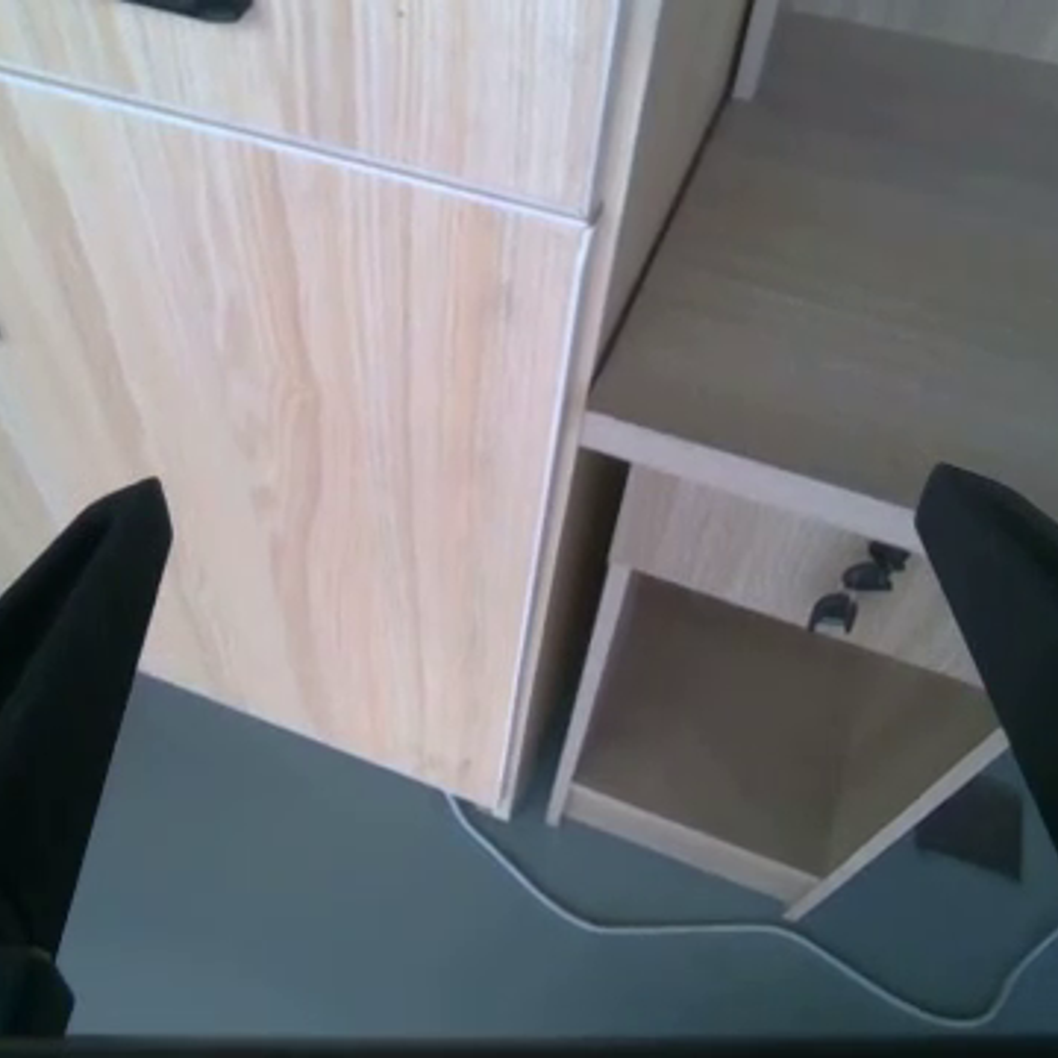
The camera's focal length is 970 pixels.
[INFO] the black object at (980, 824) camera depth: 1115 mm
